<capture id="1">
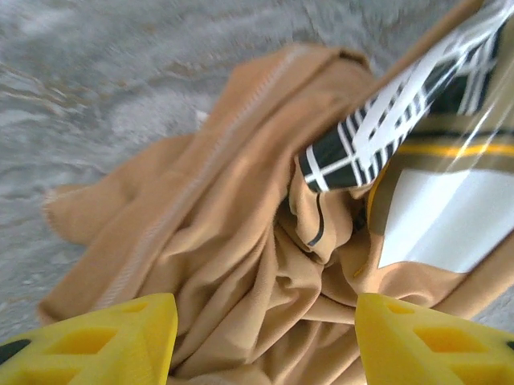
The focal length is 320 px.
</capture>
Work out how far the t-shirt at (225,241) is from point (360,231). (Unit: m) That's roughly 0.062 m.
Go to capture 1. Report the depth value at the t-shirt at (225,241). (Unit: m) Close to 0.132 m.
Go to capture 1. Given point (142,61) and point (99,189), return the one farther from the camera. point (142,61)
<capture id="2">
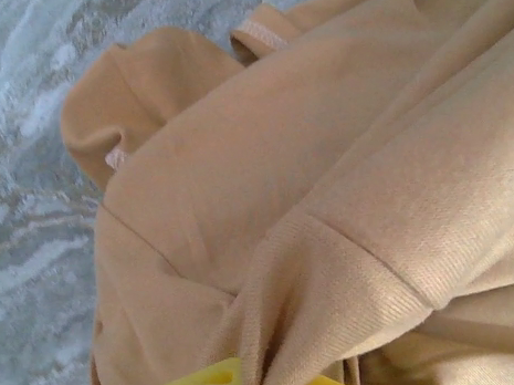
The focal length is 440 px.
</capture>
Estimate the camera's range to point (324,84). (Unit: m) Its depth is about 0.149 m.
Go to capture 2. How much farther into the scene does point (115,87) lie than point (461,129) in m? The gap is 0.102 m.
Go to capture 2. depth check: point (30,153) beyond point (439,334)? yes
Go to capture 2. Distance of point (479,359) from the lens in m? Somewhere near 0.119 m.
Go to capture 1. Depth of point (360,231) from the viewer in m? The depth is 0.144 m.
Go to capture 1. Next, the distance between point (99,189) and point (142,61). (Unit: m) I'd say 0.106 m.
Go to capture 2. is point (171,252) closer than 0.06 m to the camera no
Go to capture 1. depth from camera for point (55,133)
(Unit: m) The depth is 0.211 m.
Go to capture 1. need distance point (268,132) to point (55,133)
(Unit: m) Approximately 0.167 m.
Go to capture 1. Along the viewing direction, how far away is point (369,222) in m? Close to 0.132 m.
